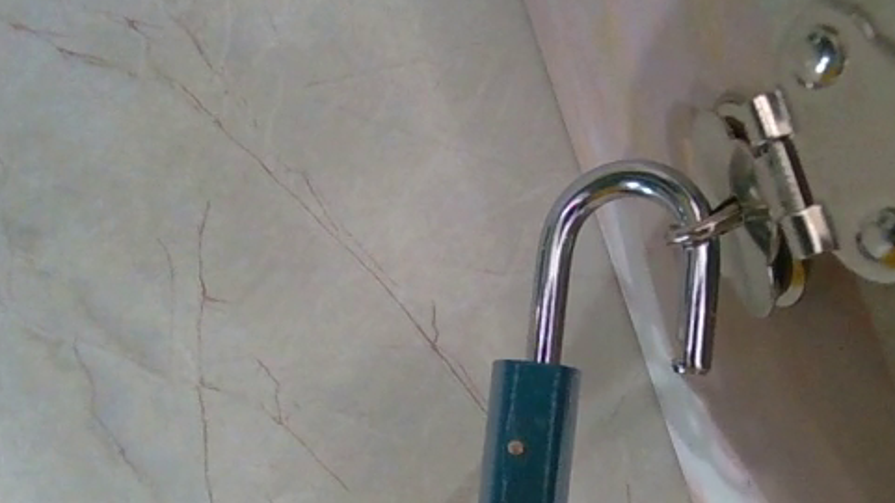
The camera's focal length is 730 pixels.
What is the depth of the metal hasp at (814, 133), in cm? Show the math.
Real span ≈ 2.1 cm
Endpoints: (789, 26), (847, 267)
Apparent span = √((847 − 789)² + (267 − 26)²) = 248 px
Depth = focal length × real span ÷ apparent span = 730 × 2.1 ÷ 248 = 6.2 cm
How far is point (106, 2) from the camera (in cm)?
12.6
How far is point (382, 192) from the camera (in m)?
0.130
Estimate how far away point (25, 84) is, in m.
0.123
